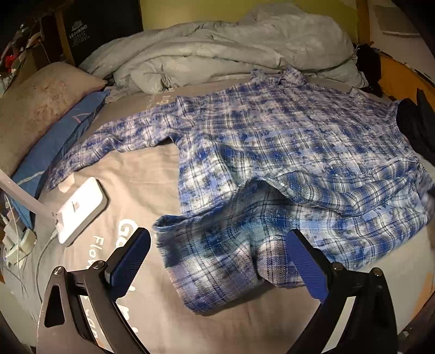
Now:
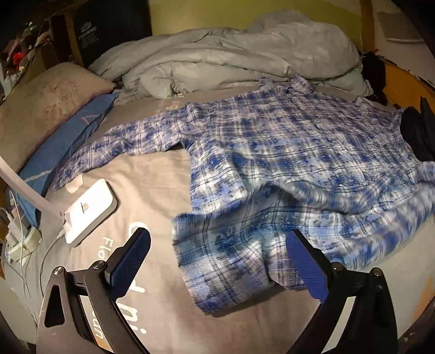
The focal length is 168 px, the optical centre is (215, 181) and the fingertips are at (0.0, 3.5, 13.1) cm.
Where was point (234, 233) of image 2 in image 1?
[220, 230]
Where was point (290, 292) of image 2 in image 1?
[281, 290]
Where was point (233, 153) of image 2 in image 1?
[222, 146]
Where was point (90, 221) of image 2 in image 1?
[81, 220]
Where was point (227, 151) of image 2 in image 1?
[215, 143]
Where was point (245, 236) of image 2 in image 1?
[232, 231]
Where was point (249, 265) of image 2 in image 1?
[237, 263]
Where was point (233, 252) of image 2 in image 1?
[220, 249]
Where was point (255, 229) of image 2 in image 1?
[243, 224]
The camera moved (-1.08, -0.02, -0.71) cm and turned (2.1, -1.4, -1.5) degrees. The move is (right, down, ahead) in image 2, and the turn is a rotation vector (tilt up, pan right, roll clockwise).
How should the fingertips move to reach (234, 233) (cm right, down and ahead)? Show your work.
Match in image 1: (220, 230)
Lens distortion: small
Without the rotation = (220, 230) rotated by (-2.1, 1.4, 1.5) degrees = (223, 237)
Disparity in x = 223 − 234 = -11 px
Pixels from centre = 223 − 215 = 8 px
Depth = (focal length × move right − pixels from centre × move ahead) / disparity = (168 × (-1.08) − 8 × (-0.71)) / (-11) = (-181.44 − (-5.68)) / (-11) = -175.76 / (-11) = 16.0 cm
Right of the camera ≈ 1.8 cm
Down from the camera ≈ 5.2 cm
Offset = (right, down, depth) − fingertips = (1.8, 5.2, 16.0) − (0.0, 3.5, 13.1) = (1.8, 1.7, 2.9) cm
Is that point where the fingertips would close? no
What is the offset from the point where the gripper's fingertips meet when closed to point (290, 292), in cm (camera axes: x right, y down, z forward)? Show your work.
Match in image 1: (281, 290)
Lens distortion: too large to triangulate
Depth by eye ≈ 14.2 cm
Right of the camera ≈ 8.3 cm
Down from the camera ≈ 12.3 cm
Offset = (right, down, depth) − fingertips = (8.3, 12.3, 14.2) − (0.0, 3.5, 13.1) = (8.3, 8.8, 1.1) cm
Is that point where the fingertips would close? no
